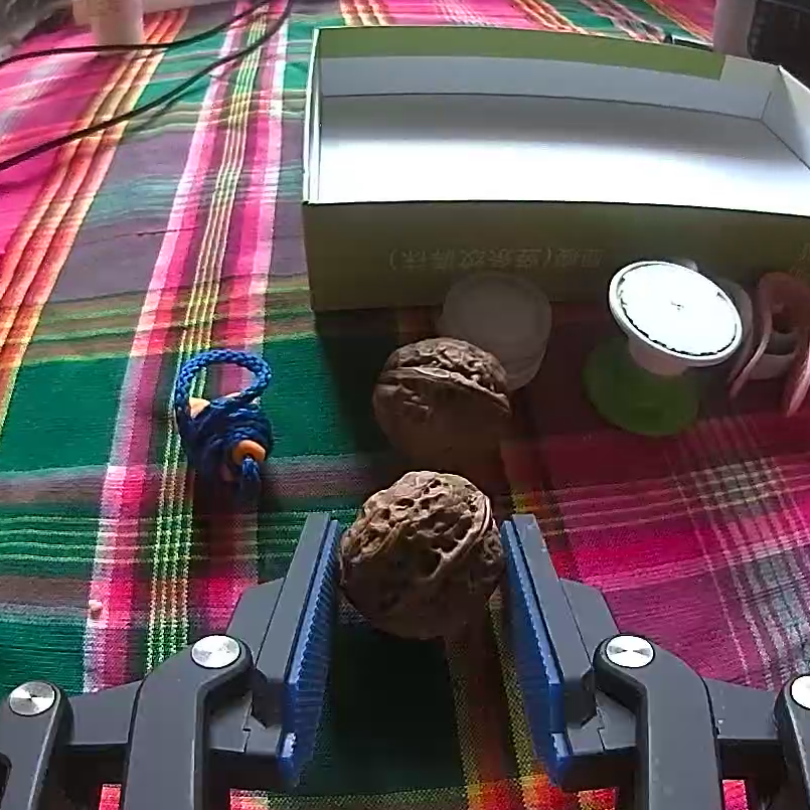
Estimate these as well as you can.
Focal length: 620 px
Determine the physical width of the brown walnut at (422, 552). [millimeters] It's about 28 mm across.
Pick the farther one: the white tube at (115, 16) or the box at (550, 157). The farther one is the white tube.
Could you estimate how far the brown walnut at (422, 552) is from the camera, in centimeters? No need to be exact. I'd say 10 cm.
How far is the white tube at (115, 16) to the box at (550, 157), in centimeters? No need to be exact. 28 cm
